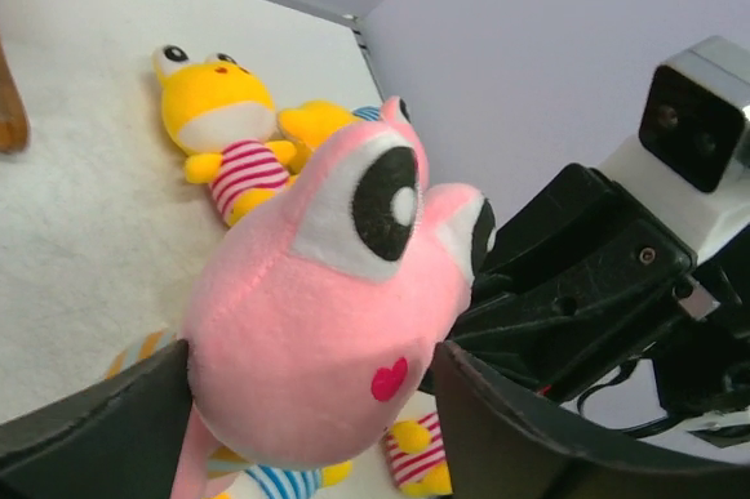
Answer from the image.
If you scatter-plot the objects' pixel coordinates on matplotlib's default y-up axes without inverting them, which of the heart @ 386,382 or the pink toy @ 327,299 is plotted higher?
the heart
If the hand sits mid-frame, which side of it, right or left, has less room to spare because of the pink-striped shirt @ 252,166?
left
